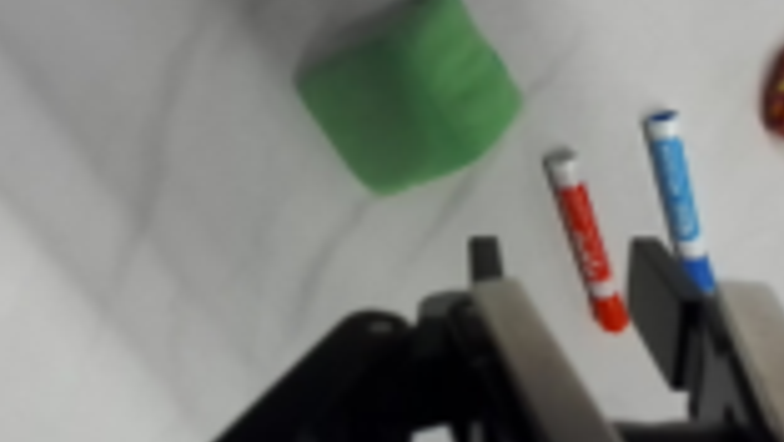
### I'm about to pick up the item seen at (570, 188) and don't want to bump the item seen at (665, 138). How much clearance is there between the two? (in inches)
1.7 inches.

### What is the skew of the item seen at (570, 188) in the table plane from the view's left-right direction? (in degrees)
69 deg.

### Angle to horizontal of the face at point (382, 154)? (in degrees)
41 deg.

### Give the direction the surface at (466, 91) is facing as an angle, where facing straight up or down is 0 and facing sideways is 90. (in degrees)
36 deg.

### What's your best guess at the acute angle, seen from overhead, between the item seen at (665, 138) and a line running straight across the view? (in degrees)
71 deg.

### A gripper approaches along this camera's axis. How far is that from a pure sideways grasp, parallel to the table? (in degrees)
72 deg.

